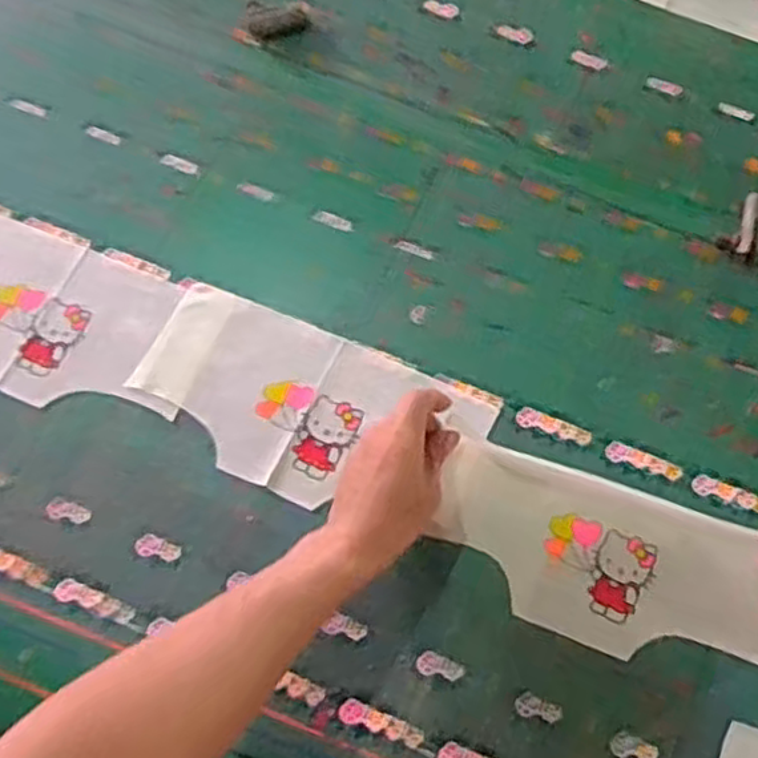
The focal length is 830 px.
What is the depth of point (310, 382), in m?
0.66
